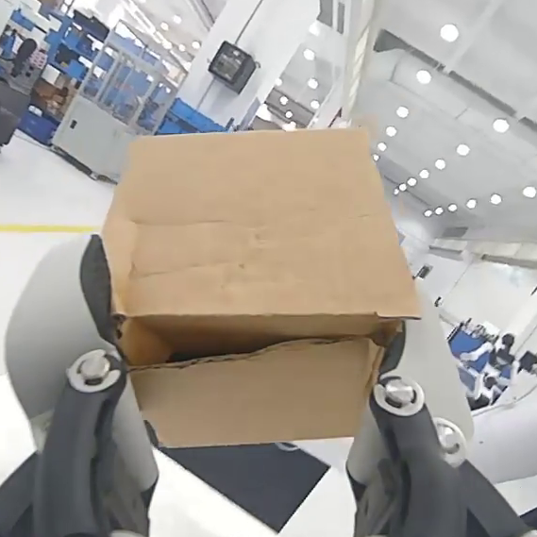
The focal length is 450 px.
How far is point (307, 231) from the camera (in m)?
0.119
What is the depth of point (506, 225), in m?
9.152
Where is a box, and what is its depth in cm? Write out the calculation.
Pixel: (265, 288)
Edge pixels: (112, 297), (410, 274)
Size in pixels = √((410 - 112)² + (297 - 274)²) = 299 px
Physical size ≈ 7.3 cm
Distance from the camera = focal length · physical size / size in pixels = 450 · 7.3 / 299 = 11.0 cm
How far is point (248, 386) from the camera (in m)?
0.118
